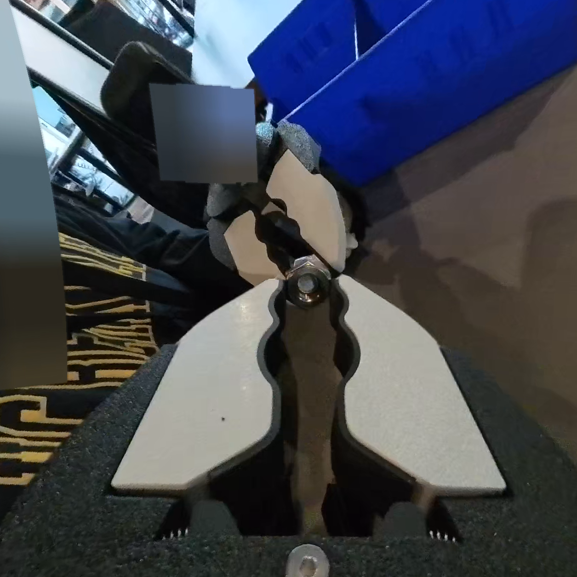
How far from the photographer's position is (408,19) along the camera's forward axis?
24.1 centimetres

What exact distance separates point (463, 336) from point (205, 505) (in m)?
0.205

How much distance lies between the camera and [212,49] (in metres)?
0.968

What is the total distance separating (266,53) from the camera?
0.455 metres

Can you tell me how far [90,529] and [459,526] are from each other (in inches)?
2.21

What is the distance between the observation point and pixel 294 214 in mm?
196

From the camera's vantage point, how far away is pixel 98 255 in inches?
12.56

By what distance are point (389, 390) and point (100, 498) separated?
0.057 metres

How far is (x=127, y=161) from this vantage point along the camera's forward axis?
39.05 inches

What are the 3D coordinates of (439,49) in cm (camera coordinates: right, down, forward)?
(10.3, -15.9, 25.6)

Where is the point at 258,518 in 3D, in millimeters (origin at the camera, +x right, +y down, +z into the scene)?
(-21, 166, 255)

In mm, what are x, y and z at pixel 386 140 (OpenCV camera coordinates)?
(84, -122, 316)

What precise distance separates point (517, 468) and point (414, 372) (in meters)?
0.028

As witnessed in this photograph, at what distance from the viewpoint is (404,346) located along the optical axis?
91mm

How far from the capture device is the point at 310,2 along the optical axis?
41.4 centimetres

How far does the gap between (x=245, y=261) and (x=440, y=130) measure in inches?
8.29

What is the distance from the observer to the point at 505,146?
0.896 ft
